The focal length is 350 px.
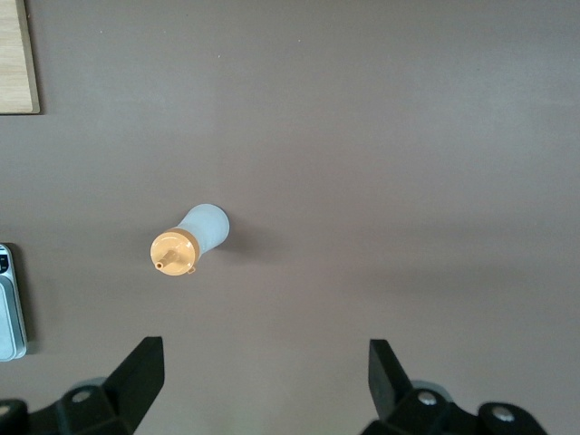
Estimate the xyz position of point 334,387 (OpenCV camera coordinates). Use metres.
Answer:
(0.075, 0.296, 0.614)

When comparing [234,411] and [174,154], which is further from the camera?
[234,411]

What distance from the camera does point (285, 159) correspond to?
1.763 ft

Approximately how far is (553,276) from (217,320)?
55.6 centimetres

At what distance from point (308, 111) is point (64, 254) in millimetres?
461

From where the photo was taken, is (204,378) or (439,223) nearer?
(439,223)

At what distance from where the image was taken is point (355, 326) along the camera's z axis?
1.934ft

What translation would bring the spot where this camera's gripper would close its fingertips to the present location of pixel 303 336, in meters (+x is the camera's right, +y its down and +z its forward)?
(0.029, 0.140, 0.432)

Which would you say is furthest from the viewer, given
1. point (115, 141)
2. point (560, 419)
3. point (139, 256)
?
point (560, 419)

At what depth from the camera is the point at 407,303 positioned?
0.579m

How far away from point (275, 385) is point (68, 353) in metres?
0.370

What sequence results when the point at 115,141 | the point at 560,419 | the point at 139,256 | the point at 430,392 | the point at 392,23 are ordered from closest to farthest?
the point at 430,392 → the point at 392,23 → the point at 115,141 → the point at 139,256 → the point at 560,419

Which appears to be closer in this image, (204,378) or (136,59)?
(136,59)

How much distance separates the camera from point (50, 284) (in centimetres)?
58.9

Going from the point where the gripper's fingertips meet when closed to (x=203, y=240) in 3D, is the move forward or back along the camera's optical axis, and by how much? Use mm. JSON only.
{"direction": "forward", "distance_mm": 278}

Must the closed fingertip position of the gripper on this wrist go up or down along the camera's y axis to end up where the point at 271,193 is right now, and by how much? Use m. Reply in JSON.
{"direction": "up", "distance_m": 0.100}

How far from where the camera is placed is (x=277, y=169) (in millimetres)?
541

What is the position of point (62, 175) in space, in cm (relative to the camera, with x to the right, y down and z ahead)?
(-36.5, -6.9, 55.2)

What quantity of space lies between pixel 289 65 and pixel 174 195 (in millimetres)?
264

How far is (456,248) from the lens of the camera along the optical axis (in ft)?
1.832

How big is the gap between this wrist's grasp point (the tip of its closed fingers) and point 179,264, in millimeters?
271

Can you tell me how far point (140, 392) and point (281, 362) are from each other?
0.517 meters

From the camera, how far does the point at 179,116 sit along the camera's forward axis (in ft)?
1.735

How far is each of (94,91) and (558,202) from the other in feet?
2.402

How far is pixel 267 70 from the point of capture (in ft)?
1.681

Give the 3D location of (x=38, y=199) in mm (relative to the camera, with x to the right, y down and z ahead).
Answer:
(-410, -31, 561)

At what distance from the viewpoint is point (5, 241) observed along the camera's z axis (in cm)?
57.6
